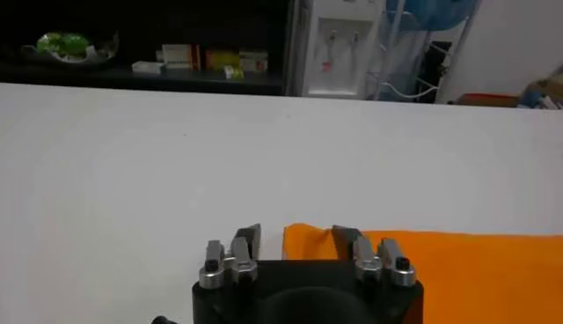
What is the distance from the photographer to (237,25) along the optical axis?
1452mm

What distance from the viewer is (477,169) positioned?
329 millimetres

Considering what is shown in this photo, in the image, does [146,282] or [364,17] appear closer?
[146,282]

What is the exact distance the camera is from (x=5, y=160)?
10.86 inches

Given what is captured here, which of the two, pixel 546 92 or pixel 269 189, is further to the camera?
pixel 546 92

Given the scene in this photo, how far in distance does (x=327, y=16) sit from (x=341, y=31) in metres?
0.092

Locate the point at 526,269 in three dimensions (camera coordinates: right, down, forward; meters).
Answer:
(0.185, 0.078, 0.218)

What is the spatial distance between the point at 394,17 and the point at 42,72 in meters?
1.559

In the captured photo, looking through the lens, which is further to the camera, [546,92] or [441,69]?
[546,92]

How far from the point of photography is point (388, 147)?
0.353 meters

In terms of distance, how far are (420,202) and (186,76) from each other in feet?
4.360

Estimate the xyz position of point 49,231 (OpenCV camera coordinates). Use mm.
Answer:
(-174, 49, 215)

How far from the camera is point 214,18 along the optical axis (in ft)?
4.680

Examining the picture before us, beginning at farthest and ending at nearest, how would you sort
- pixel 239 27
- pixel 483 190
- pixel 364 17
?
pixel 239 27, pixel 364 17, pixel 483 190

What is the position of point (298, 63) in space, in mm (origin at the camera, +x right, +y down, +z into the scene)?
(80, -482, 1361)

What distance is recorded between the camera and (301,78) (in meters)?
1.335

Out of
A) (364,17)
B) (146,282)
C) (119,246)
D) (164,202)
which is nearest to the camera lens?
(146,282)

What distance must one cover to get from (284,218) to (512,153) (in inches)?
12.63

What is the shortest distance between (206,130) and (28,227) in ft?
0.618

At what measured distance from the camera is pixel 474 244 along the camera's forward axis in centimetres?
23.3

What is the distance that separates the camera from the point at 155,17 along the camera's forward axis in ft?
4.583

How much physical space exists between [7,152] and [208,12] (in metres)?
1.347

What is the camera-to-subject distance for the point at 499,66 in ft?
5.783
